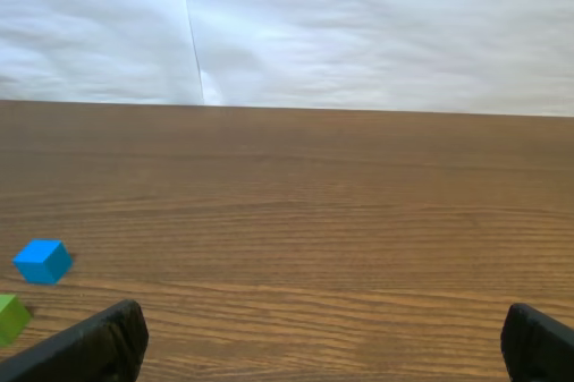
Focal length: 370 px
How far in front of the end effector tip, along its axis, is the blue cube at (x=43, y=261)?
1) 79 millimetres 2) 38 millimetres 3) 352 millimetres 4) 167 millimetres
Answer:
4
How much lateral travel brings the tool tip in line with the blue cube at (x=43, y=261)?
1) 231 millimetres right 2) 231 millimetres left
Answer:
2
